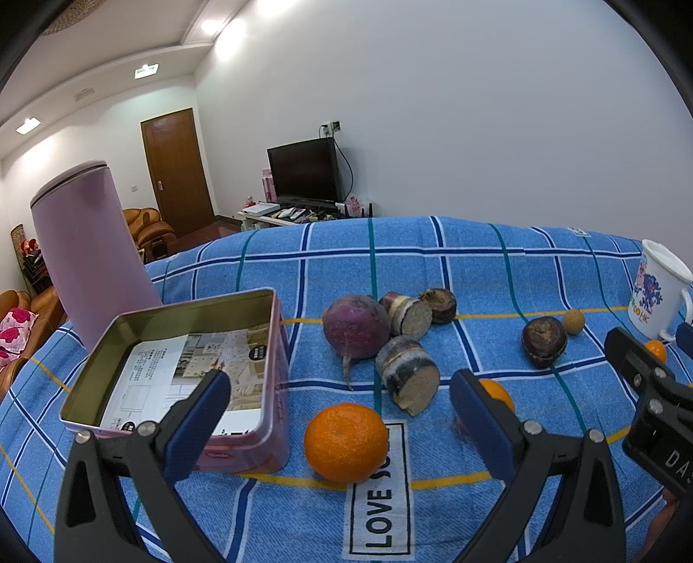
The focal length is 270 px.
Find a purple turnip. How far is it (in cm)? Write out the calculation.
Position in the image: (354, 323)
Opposite edges: (335, 348), (389, 324)
Size in the image = √((389 - 335)² + (348 - 324)²) = 59 px
Physical size ≈ 4.5 cm
Depth = focal length × physical size / size in the image = 270 × 4.5 / 59 = 20.6 cm
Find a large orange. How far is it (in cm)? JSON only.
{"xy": [345, 440], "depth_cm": 12.0}
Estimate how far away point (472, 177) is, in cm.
108.9
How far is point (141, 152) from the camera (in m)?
2.733
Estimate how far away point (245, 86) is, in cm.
198.0
